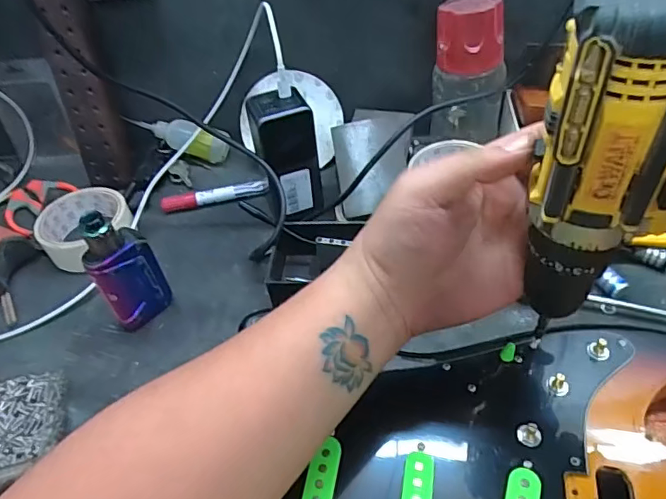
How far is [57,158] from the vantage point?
71.0 cm

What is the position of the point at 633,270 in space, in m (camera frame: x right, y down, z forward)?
(0.271, 0.019, 0.467)

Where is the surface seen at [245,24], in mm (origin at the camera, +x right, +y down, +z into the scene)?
(-94, -242, 555)

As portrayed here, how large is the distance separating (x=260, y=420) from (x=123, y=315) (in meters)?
0.25

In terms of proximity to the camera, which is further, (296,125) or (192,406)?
(296,125)

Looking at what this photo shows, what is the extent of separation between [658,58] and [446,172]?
0.338ft

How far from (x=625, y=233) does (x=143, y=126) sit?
21.41 inches

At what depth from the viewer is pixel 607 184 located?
0.23 m

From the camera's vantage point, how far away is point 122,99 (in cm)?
58.9

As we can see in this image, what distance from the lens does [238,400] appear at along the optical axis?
0.26 metres

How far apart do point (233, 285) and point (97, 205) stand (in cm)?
20.5

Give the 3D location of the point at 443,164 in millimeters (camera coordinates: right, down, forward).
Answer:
(57, -44, 267)

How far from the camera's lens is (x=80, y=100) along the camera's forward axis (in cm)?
57.0

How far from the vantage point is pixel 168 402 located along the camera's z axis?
0.846 ft

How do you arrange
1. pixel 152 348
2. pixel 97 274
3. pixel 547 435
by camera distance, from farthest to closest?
pixel 152 348 → pixel 97 274 → pixel 547 435

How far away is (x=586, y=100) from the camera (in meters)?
0.20

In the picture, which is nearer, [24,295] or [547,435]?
[547,435]

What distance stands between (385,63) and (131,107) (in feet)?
0.98

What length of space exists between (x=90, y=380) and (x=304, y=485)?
223mm

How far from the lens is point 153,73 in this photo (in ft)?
1.93

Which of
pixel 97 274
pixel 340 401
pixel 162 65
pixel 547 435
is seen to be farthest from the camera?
pixel 162 65

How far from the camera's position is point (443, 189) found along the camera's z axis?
0.880 ft

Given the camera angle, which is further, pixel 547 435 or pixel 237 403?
pixel 547 435
